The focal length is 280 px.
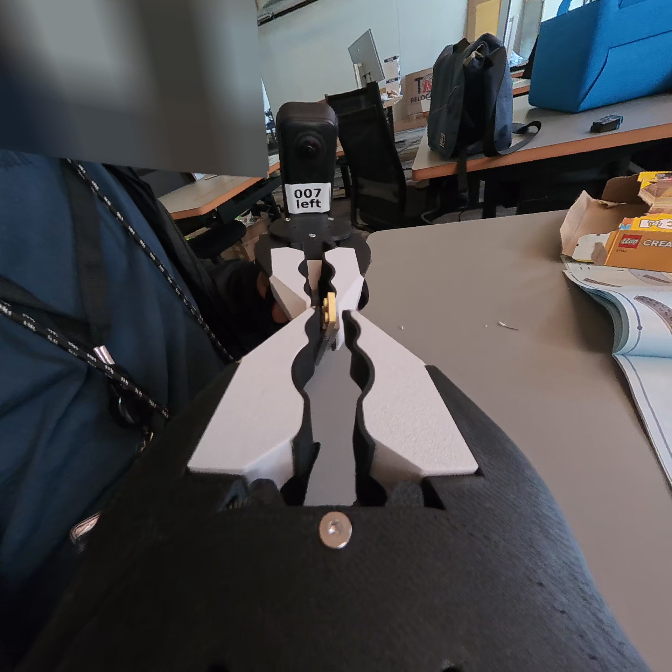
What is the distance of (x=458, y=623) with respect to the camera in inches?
1.61

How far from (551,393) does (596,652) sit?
246 millimetres

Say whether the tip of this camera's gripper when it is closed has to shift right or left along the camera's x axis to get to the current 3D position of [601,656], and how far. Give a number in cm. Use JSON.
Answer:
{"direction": "right", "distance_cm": 3.9}

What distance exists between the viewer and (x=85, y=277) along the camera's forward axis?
22.2cm

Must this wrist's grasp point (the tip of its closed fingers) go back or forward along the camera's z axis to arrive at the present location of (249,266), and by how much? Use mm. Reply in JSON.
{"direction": "forward", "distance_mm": 202}

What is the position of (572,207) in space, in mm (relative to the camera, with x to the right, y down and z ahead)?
(338, -184, 403)

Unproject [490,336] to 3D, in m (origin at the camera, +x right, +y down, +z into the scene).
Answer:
(0.165, 0.000, 0.301)

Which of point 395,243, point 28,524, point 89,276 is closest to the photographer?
point 28,524

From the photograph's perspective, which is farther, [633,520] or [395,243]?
[395,243]

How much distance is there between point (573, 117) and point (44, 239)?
1419mm

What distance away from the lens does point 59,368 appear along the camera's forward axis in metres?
0.185

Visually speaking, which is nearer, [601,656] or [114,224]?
[601,656]

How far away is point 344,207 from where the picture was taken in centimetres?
333.5

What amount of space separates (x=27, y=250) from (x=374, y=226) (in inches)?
63.78

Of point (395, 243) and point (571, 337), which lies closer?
point (571, 337)

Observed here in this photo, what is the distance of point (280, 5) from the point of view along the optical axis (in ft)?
15.916

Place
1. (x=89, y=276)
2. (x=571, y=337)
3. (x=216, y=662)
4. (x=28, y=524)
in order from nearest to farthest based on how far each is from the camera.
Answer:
(x=216, y=662) < (x=28, y=524) < (x=89, y=276) < (x=571, y=337)

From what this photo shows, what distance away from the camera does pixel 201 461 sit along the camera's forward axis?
0.065 metres

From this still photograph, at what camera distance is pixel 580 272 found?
34.2cm

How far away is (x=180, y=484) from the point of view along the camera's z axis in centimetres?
6.0

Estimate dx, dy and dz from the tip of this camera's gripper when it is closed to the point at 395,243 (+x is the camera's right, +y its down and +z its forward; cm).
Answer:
(11.1, -15.7, 36.8)

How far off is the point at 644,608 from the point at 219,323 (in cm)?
40.8

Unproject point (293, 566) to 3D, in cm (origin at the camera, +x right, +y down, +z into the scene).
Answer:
(-0.7, 3.8, 4.6)

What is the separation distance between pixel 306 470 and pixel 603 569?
19.0 cm

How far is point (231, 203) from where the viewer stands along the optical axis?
1.486 metres

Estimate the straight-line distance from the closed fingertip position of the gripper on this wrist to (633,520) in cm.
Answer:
21.8

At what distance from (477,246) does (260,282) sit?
0.353 meters
